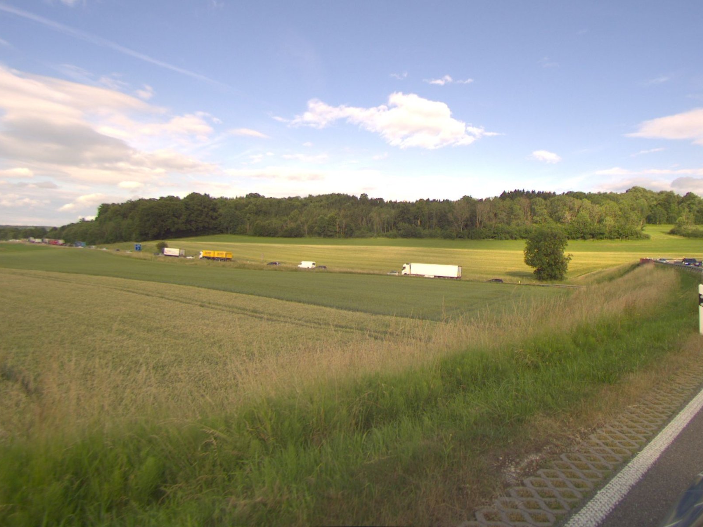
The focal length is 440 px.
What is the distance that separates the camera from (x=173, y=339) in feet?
86.6

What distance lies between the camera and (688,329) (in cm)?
913

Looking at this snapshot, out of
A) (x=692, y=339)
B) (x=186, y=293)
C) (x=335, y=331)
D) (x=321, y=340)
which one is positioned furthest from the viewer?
(x=186, y=293)

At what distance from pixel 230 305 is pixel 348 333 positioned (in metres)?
15.8

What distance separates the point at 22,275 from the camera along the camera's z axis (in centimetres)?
6874

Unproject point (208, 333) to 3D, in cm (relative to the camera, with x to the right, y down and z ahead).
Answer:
(-937, 444, 2900)

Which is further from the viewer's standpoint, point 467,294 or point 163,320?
point 467,294

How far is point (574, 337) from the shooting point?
8.24 metres

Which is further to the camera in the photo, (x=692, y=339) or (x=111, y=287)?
(x=111, y=287)

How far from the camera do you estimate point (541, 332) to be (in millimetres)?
7458

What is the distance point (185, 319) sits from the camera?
3383 centimetres

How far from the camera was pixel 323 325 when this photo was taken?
1333 inches

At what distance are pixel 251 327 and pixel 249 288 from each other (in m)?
26.2

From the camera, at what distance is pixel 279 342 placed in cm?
2632

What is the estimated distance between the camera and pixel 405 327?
33.4m

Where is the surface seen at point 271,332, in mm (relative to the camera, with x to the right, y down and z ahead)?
(-5531, 4605, 30399)

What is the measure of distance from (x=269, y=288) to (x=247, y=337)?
30389mm

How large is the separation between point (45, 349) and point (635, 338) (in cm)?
2436

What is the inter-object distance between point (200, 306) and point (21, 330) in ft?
51.3

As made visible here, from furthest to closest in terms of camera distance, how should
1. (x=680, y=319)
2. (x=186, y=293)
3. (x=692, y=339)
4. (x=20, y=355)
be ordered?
(x=186, y=293), (x=20, y=355), (x=680, y=319), (x=692, y=339)

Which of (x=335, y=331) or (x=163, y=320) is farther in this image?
(x=163, y=320)

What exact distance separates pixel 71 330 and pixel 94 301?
13.1 m

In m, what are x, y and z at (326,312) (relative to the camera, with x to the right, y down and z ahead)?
(-2.26, 4.36, 40.47)
